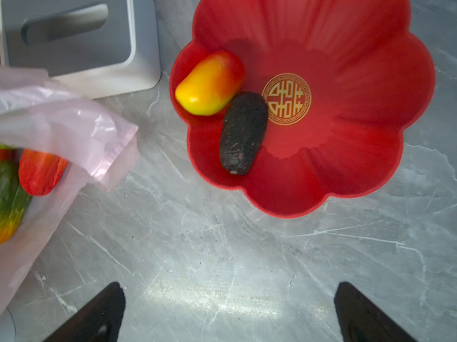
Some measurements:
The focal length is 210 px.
the white-and-grey rectangular box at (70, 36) in-plane TCP correction	7in left and 4in up
distance, fingertips to the red fruit at (39, 172)	13in
TCP vertical move in camera frame for the glossy yellow-red mango	up
required lateral move for the red flower-shaped dish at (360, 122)	right
required vertical TCP shift to the dark rough avocado, wrist frame	1in up
jaw tips to the red flower-shaped dish forward along the tool axis	7in
the green-and-yellow fruit at (1, 203) distance from fingertips	14in
required lateral move for the dark rough avocado	right
